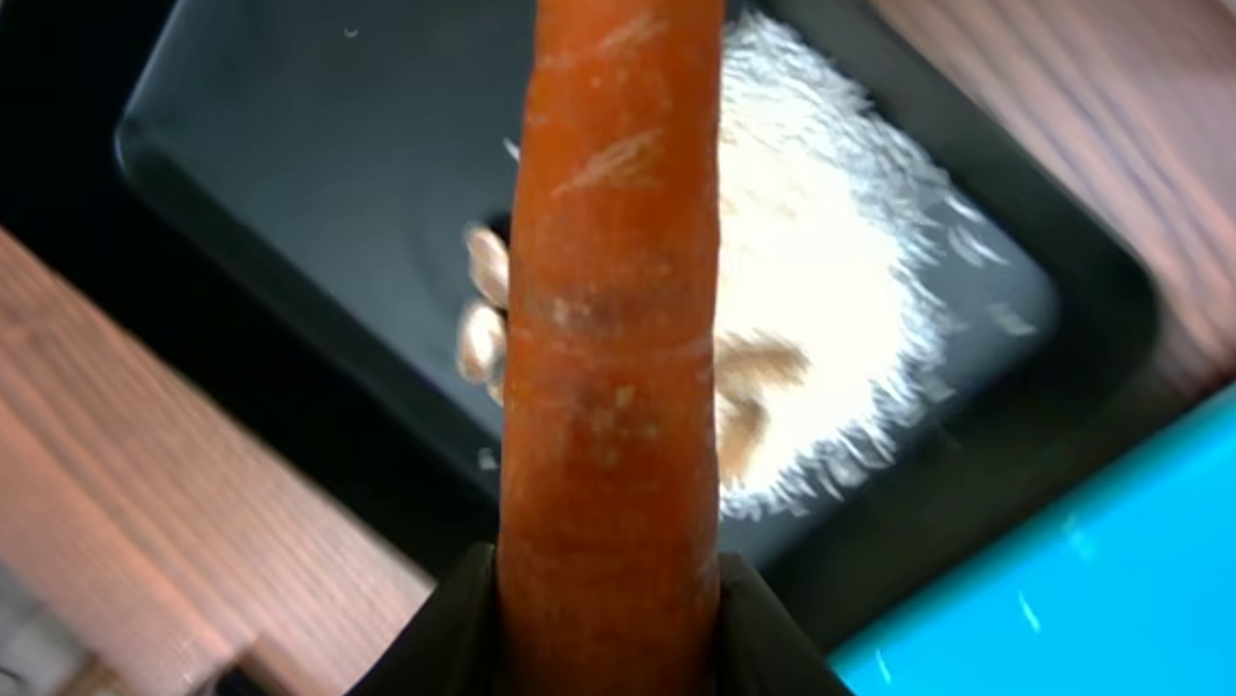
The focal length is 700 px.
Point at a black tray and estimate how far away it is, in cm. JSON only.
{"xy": [320, 386], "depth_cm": 22.8}
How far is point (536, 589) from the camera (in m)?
0.070
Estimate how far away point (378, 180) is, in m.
0.210
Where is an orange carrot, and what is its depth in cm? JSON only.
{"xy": [611, 472], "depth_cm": 6.8}
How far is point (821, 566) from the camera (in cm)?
21.2
